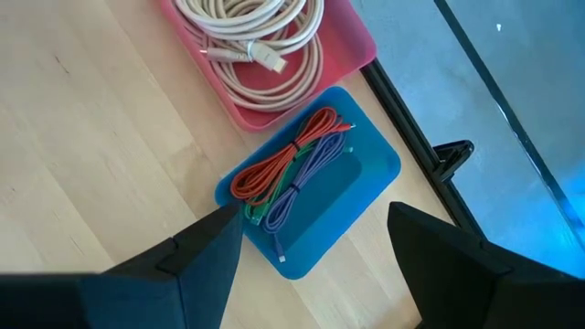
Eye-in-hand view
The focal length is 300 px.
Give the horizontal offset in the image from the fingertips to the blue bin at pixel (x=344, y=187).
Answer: 58 millimeters right
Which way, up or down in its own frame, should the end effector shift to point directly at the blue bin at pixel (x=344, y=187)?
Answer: down
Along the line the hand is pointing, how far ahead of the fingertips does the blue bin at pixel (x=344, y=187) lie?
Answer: 260 millimeters
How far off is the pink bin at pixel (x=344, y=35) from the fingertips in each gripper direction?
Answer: 56 millimeters right, then 77 millimeters up, then 319 millimeters forward
